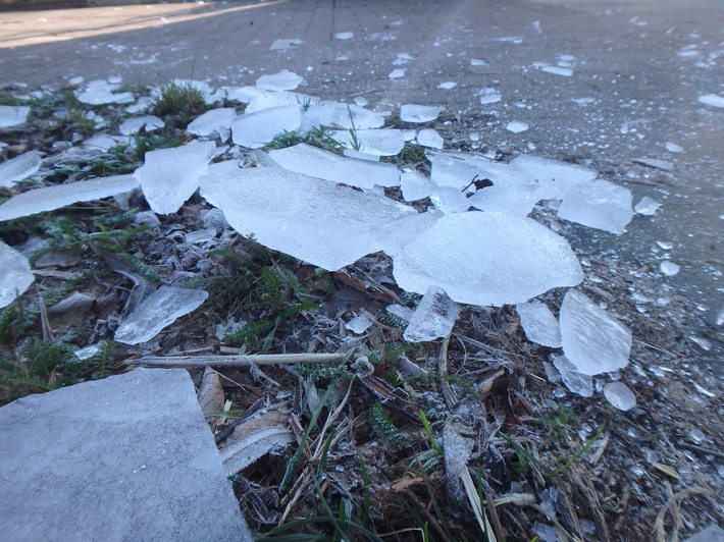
The overall length of the clear ice piece at column 487, row 259 works out to 14 centimeters.
The clear ice piece at column 487, row 259 is at a depth of 42 centimeters.
Seen from the camera, the frosted ice chunk at column 303, row 214 lies at a depth of 45 centimeters.
The distance of the frosted ice chunk at column 303, row 214 from the clear ice piece at column 487, row 259 is about 16 centimeters.
